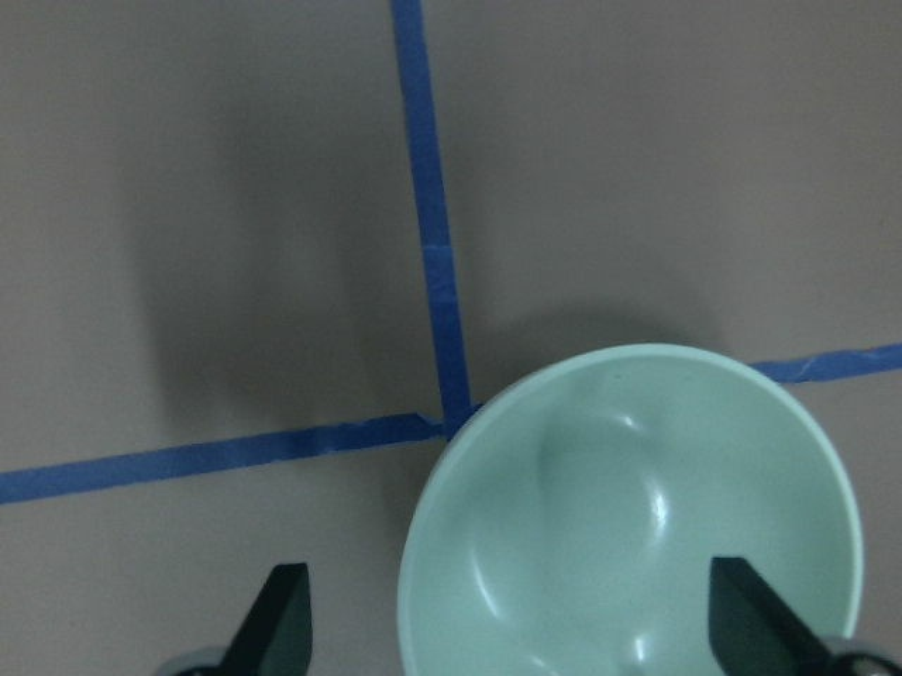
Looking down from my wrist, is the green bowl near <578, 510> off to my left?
no
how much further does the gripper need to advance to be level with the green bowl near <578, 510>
0.063 meters
